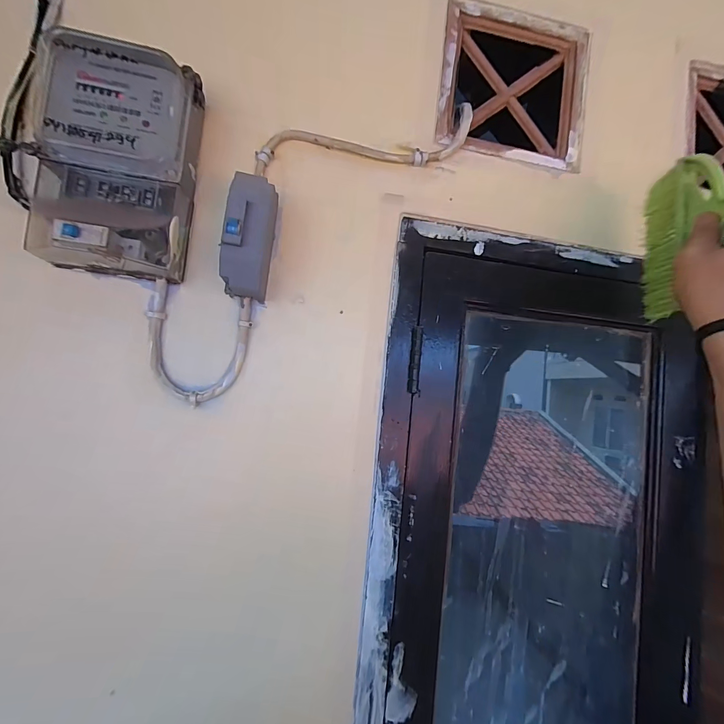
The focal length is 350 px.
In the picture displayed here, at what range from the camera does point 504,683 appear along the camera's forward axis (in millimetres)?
438

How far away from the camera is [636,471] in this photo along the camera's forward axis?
1.574 feet

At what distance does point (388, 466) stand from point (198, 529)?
1.134ft

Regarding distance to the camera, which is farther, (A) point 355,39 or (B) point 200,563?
(B) point 200,563

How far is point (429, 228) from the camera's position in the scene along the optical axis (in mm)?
449

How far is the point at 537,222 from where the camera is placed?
0.471 metres

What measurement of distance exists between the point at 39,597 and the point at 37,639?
0.181ft

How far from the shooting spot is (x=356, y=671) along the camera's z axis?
1.324 ft

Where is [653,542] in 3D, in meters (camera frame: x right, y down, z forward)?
(0.388, 0.240, 0.464)

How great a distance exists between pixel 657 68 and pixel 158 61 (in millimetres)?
686

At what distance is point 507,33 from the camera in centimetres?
48.1

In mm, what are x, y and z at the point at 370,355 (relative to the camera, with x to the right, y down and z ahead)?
(10, -8, 425)

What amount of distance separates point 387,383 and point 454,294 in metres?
0.146

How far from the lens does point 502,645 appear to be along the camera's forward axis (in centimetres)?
44.3

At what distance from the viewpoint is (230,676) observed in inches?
22.23

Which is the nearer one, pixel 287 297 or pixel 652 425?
pixel 287 297

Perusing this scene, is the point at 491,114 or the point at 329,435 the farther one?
the point at 491,114

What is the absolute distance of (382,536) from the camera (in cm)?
41.8

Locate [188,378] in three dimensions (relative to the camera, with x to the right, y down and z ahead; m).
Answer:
(-0.193, 0.018, 0.387)

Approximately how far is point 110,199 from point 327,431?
0.333 metres

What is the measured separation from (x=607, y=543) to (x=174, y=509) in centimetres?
60.9
